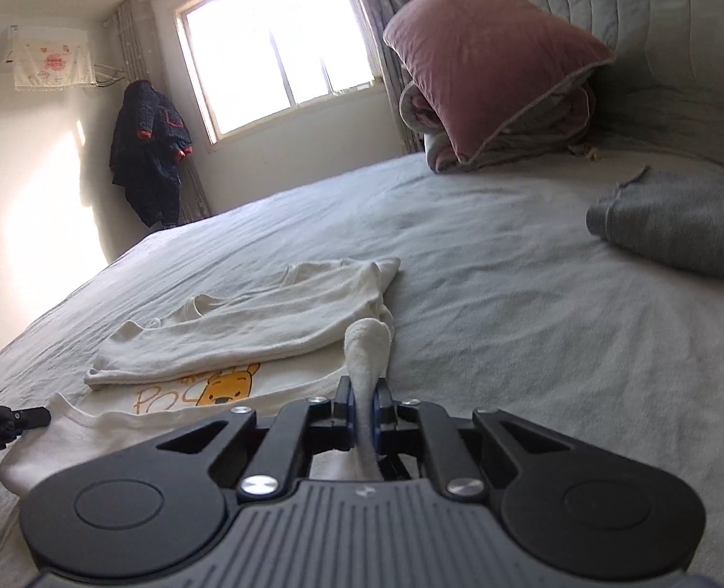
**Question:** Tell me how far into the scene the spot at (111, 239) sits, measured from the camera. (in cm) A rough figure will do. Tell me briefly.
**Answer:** Depth: 197 cm.

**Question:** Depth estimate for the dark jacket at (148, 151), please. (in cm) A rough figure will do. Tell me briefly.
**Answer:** Somewhere near 199 cm.

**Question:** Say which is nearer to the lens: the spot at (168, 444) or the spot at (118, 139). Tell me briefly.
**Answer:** The spot at (168, 444), I think.

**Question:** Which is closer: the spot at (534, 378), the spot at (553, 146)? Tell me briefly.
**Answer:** Closer: the spot at (534, 378)

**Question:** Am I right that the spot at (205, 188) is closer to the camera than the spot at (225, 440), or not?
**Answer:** No.

